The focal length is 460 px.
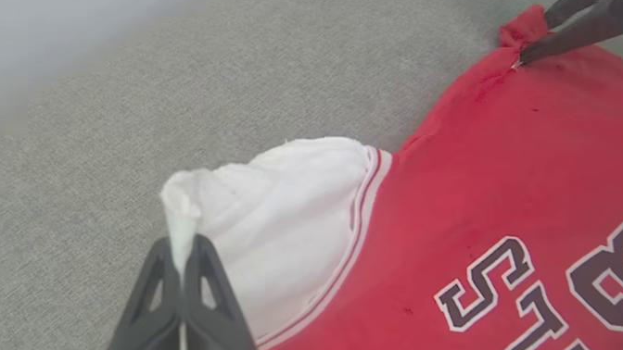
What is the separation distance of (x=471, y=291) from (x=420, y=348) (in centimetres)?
4.6

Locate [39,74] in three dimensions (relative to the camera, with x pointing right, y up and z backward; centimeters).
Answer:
(-29.8, 11.6, -46.4)

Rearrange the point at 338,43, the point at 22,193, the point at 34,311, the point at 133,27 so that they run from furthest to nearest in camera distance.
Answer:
1. the point at 133,27
2. the point at 338,43
3. the point at 22,193
4. the point at 34,311

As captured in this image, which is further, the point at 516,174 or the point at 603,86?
the point at 603,86

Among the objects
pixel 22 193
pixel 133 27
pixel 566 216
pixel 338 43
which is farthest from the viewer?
pixel 133 27

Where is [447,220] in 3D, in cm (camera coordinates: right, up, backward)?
(7.8, -2.7, -28.9)

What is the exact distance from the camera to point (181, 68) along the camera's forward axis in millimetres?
354

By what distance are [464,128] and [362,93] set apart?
0.071 m

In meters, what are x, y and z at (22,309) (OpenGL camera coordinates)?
(-0.154, -0.072, -0.214)

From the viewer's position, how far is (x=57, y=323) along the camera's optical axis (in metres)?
0.212

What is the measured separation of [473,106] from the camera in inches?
13.78

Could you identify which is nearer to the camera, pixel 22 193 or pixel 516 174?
pixel 22 193

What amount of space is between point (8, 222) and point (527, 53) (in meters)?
0.388

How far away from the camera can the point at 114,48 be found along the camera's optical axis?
37.2 centimetres

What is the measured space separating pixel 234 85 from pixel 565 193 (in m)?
0.226

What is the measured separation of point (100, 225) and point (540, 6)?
15.71 inches

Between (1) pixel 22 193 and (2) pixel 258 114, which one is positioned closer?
(1) pixel 22 193

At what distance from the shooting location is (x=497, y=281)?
27.0 cm

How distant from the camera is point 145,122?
310 millimetres

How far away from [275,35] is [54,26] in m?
0.255

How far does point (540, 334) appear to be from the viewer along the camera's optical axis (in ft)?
0.846

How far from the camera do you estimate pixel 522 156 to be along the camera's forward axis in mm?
327

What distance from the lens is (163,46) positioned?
0.373 metres
